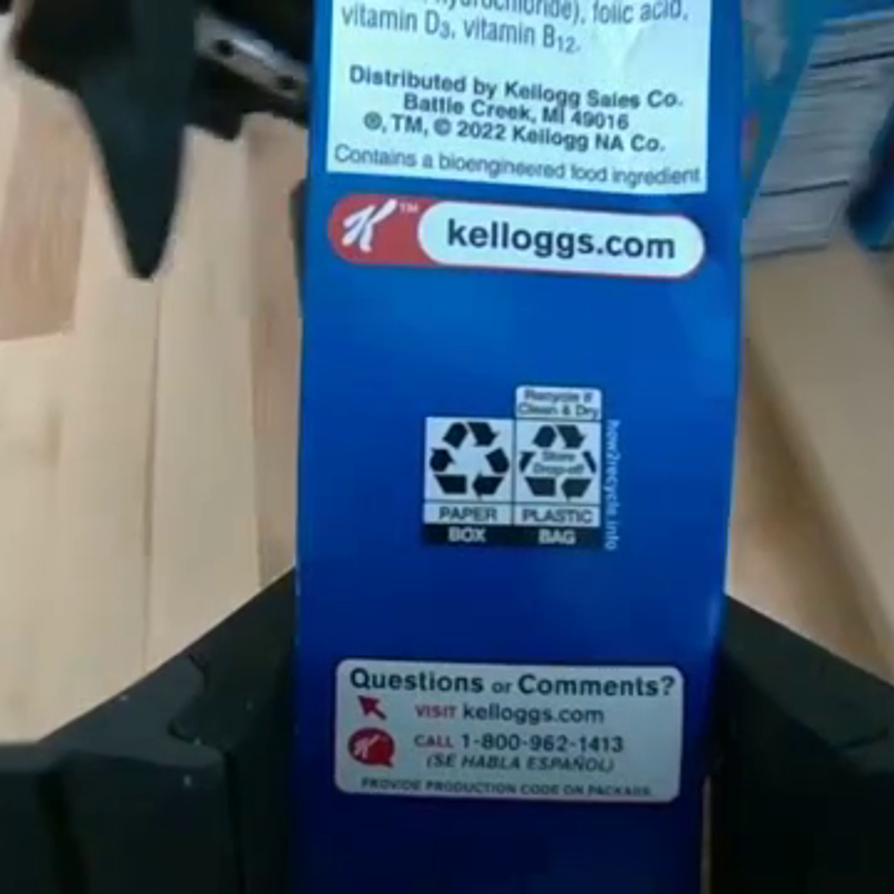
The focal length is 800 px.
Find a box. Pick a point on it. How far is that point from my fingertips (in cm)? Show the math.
Where the fingertips would meet: pixel (479, 585), depth ≈ 10.9 cm
Box: pixel (522, 222), depth ≈ 7.1 cm
Ahead = object depth − fingertip depth = 7.1 − 10.9 = -3.8 cm
Right of the fingertips ≈ 0.0 cm
Down from the fingertips ≈ -3.9 cm
Total distance = √(ahead² + right² + down²) = √((-3.8)² + 0.0² + (-3.9)²) = 5.4 cm
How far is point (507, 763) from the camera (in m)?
0.071
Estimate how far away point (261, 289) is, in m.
0.389
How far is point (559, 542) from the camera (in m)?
0.071
